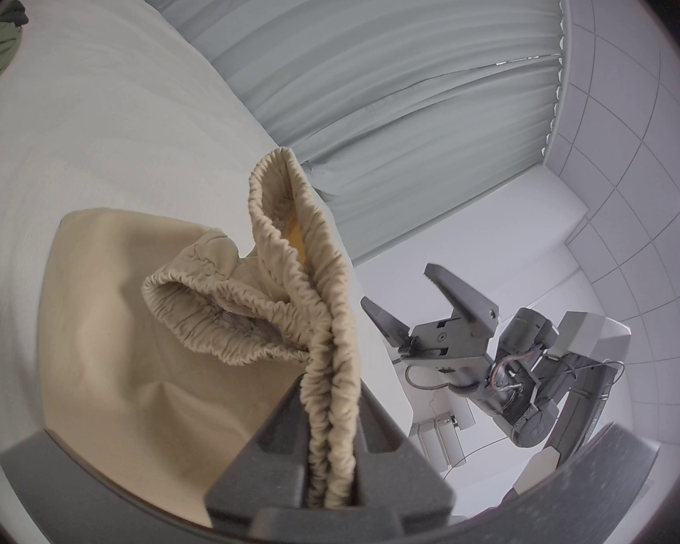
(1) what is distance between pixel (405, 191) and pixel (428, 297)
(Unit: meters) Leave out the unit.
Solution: 1.07
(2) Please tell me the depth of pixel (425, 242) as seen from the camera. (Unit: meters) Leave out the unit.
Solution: 2.03
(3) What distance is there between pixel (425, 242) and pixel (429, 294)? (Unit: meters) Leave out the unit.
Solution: 0.53
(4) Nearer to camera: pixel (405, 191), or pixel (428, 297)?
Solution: pixel (405, 191)
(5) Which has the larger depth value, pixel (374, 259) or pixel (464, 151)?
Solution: pixel (374, 259)
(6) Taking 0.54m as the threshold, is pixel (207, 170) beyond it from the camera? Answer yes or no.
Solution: no
